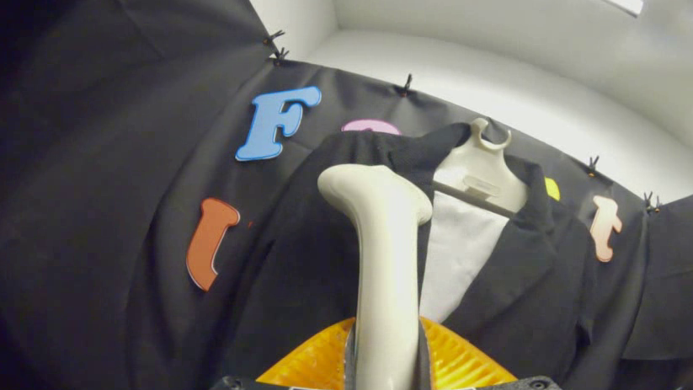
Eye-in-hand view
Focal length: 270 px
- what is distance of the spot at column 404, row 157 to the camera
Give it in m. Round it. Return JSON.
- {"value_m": 0.28}
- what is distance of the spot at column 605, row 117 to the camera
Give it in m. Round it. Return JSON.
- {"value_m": 1.16}
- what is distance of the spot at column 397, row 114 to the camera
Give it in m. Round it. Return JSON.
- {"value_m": 0.93}
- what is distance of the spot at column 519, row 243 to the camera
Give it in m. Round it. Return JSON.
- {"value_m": 0.23}
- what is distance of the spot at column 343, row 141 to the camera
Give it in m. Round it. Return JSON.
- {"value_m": 0.31}
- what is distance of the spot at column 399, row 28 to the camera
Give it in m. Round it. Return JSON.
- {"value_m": 1.85}
